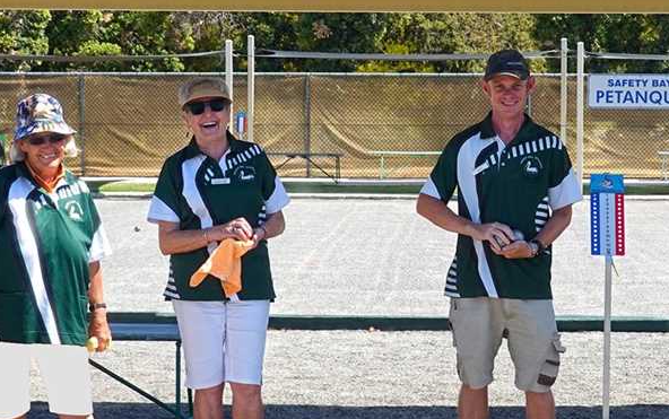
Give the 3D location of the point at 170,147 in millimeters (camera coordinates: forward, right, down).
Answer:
(28348, -3417, -1292)

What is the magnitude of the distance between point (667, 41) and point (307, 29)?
9561 mm

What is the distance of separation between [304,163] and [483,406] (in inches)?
867

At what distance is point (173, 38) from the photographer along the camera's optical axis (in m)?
34.1

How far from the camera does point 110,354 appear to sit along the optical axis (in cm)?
987

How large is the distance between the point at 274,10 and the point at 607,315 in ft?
9.91

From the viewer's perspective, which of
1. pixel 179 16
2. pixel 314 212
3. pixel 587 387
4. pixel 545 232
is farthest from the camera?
pixel 179 16

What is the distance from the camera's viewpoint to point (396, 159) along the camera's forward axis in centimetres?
2826

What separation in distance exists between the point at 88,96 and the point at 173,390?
66.2 ft

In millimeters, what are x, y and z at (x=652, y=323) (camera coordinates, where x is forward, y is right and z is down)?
(10680, 2518, 904)

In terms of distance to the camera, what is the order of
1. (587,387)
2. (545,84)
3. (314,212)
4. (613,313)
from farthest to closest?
(545,84) > (314,212) > (613,313) > (587,387)

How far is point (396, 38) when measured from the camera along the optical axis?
33756 millimetres

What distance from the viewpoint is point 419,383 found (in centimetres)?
881

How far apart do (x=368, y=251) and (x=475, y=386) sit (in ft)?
34.0

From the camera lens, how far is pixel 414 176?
91.3ft

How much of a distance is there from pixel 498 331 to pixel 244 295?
1.14m

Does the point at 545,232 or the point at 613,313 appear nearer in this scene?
the point at 545,232

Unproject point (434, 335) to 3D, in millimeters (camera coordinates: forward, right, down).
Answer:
(10629, 784, 993)

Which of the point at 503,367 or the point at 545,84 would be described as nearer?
the point at 503,367

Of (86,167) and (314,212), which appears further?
(86,167)

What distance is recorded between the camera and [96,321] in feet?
18.4

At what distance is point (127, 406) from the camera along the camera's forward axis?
8.12 metres

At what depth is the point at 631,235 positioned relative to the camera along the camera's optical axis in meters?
18.2
